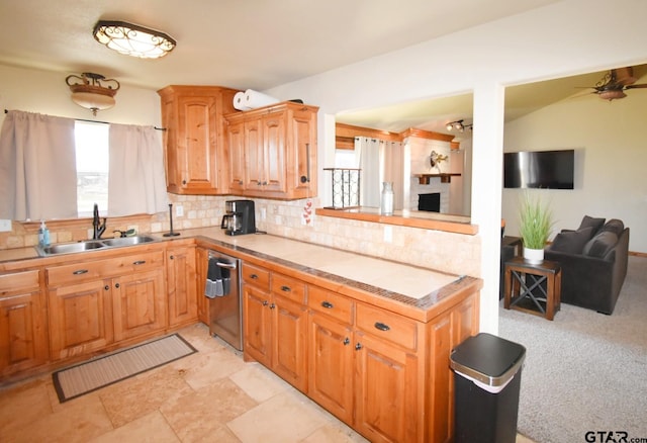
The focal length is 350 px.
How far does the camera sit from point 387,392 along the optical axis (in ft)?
5.97

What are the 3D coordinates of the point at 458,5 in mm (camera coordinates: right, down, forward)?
(715, -1143, 1858)

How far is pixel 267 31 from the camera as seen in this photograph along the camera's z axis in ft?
7.34

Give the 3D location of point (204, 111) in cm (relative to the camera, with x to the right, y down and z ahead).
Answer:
(-120, -111, 356)

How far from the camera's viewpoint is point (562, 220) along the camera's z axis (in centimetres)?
688

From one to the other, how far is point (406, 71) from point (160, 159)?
8.60 feet

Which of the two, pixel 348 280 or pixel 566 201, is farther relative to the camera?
pixel 566 201

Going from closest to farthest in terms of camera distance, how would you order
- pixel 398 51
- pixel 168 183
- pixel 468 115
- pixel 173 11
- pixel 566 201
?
pixel 173 11 < pixel 398 51 < pixel 168 183 < pixel 468 115 < pixel 566 201

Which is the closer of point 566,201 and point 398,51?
point 398,51

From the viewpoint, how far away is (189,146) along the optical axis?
11.6ft

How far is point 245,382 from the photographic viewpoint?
2.61 meters

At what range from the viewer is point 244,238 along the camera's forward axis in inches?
137

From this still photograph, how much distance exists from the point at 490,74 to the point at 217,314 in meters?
2.79

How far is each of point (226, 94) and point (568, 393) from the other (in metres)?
3.82

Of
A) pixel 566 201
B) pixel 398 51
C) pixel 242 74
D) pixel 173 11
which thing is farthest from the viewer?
pixel 566 201

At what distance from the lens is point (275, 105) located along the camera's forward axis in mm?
2996

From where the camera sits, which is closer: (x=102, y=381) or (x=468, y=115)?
(x=102, y=381)

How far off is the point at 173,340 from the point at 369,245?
2055mm

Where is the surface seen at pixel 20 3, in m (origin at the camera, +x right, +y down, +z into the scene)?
(-1.60, -1.15, 1.85)

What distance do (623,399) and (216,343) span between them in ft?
10.2

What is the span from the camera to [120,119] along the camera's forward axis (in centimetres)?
346

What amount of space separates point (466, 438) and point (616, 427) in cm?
109

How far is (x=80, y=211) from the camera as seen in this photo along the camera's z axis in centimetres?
332
